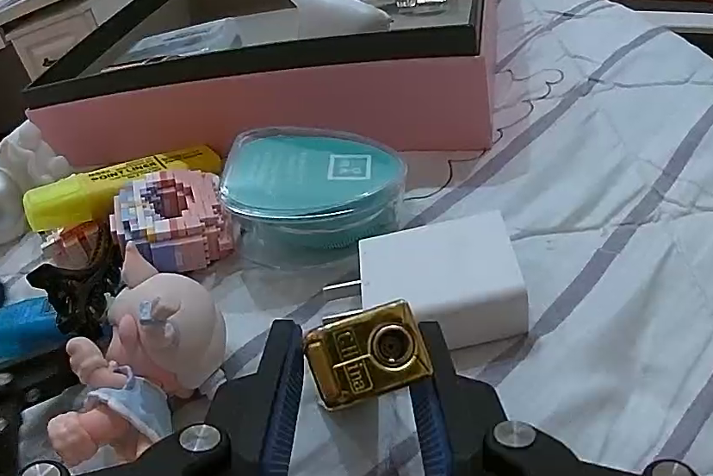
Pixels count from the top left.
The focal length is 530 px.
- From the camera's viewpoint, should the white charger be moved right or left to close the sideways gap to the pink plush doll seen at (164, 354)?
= left
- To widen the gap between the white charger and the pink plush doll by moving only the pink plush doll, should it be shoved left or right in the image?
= left
